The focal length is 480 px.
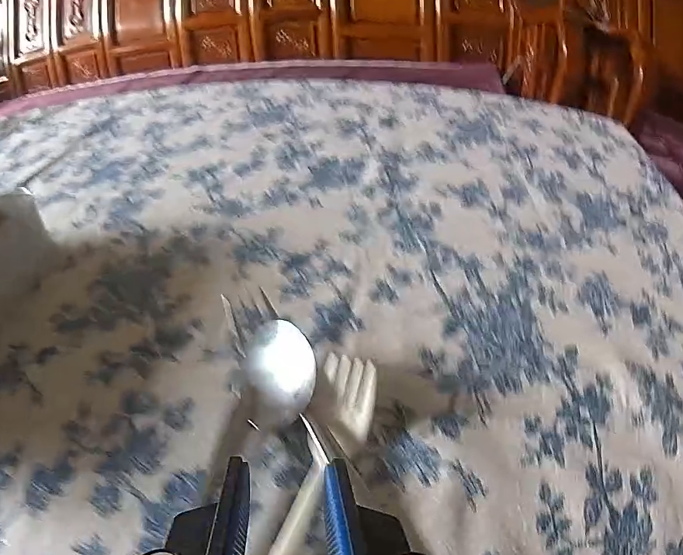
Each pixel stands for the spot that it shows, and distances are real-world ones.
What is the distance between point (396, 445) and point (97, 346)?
0.175m

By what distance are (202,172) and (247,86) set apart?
277mm

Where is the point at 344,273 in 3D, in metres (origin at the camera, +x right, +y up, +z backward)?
(0.002, 0.002, -0.293)

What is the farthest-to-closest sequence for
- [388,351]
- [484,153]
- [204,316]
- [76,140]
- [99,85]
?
[99,85], [76,140], [484,153], [204,316], [388,351]

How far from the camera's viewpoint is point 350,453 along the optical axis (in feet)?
0.642

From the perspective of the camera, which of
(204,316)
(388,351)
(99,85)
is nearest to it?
(388,351)

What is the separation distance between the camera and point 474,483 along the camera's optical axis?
0.604ft

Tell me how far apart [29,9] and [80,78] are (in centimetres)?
37.8

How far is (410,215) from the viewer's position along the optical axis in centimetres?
34.6

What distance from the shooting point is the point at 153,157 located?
1.473 ft

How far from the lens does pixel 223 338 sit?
0.825ft

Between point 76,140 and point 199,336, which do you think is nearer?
point 199,336

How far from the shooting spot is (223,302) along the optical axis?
0.900 ft

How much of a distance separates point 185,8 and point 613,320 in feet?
4.416

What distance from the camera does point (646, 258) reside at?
0.317 m

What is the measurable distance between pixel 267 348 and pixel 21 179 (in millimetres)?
430

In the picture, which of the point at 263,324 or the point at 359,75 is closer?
the point at 263,324

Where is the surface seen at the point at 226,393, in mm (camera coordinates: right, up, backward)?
(-56, -56, -222)

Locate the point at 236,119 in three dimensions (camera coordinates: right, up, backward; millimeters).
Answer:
(-114, 184, -517)

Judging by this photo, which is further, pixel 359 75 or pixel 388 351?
pixel 359 75

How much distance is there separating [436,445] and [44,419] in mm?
198

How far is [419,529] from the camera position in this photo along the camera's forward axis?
169 mm

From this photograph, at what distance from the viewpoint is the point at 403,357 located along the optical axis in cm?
24.0
